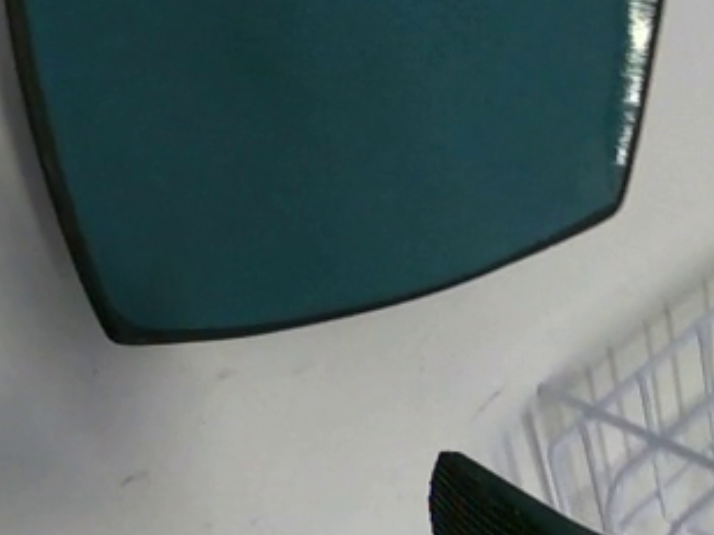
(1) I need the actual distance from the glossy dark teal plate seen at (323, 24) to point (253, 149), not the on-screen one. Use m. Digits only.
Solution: 0.033
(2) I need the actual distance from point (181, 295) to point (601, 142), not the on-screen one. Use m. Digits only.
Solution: 0.135
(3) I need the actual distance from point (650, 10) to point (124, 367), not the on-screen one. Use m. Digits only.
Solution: 0.177
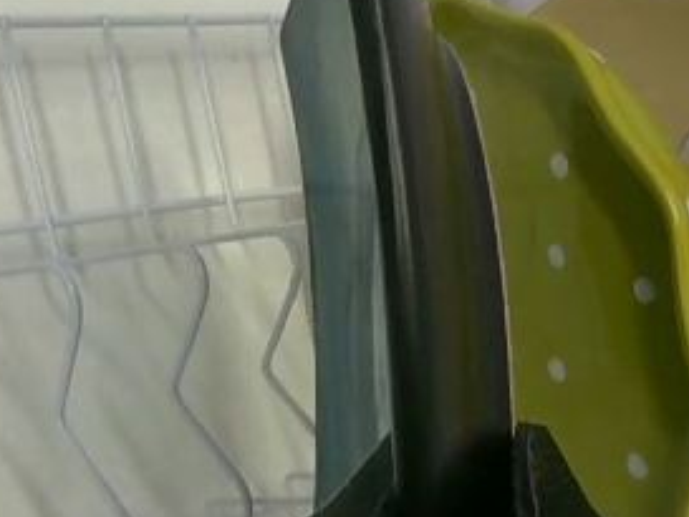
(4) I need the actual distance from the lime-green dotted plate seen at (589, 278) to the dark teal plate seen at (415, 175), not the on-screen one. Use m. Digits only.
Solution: 0.153
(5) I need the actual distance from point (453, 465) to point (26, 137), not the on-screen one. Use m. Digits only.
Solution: 0.258
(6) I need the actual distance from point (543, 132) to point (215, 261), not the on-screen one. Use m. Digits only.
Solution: 0.149
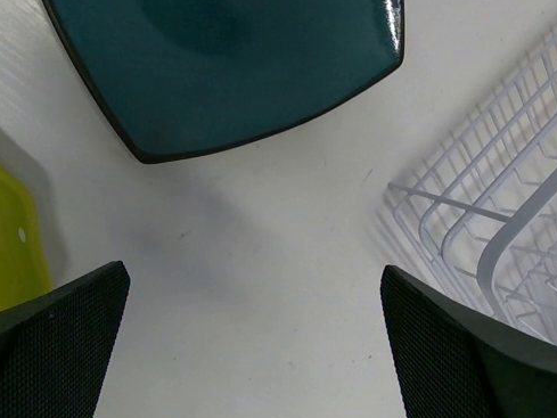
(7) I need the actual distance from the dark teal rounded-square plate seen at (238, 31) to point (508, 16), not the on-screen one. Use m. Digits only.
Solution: 0.214
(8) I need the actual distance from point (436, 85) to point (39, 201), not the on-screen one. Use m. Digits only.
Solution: 0.262
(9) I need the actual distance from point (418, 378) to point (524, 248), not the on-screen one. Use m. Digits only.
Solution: 0.351
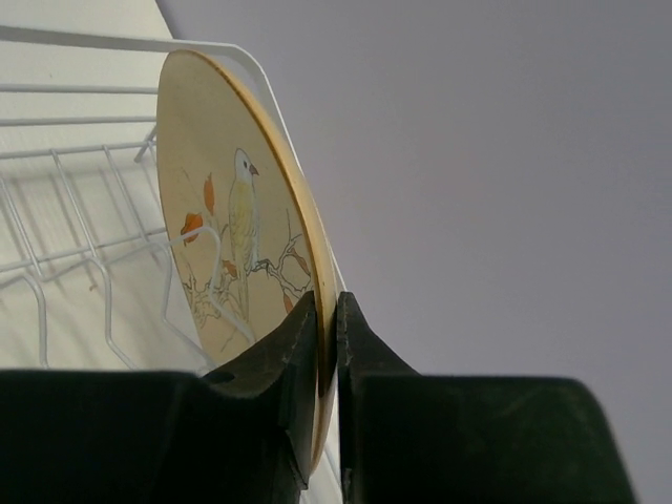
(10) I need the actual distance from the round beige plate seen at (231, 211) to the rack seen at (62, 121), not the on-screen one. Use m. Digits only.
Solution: 0.166
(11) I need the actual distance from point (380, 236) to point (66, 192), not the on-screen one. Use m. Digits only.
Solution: 0.208
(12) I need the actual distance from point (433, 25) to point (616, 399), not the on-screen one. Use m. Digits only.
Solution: 0.236
